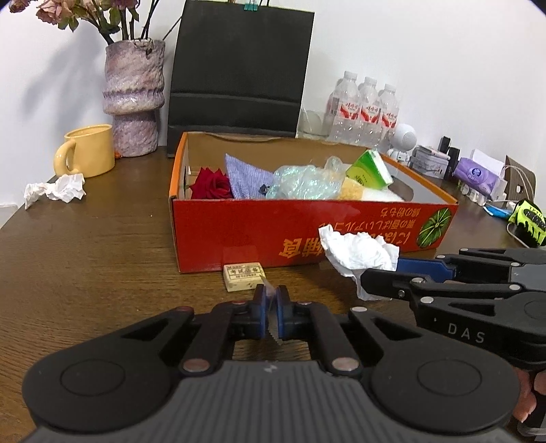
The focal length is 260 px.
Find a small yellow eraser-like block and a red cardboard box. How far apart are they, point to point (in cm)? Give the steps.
Small yellow eraser-like block: at (244, 274), depth ≈ 20.3 cm
Red cardboard box: at (307, 232), depth ≈ 21.5 cm
Offset across the image ≈ 6.3 cm
Depth offset = 21.5 − 20.3 = 1.2 cm
Total distance = √(offset across the image² + depth offset²) = √(6.3² + 1.2²) = 6.4 cm
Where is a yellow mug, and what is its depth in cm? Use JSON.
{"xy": [89, 155], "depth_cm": 33.5}
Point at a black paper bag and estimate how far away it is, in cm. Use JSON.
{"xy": [239, 68], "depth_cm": 41.1}
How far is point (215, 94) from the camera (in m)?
0.429
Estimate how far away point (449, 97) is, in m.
0.618
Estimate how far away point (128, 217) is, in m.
0.271
